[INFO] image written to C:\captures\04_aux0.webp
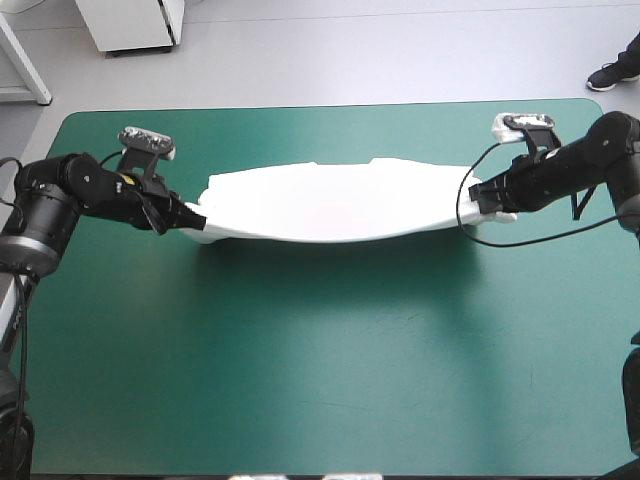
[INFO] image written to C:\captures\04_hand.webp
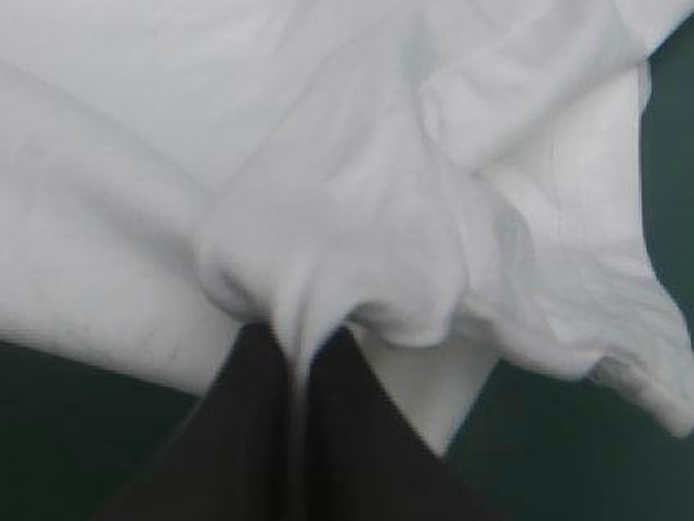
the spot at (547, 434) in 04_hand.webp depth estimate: 266 mm
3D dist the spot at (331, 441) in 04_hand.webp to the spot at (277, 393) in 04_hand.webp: 16 mm
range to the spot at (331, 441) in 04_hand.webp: 89 mm
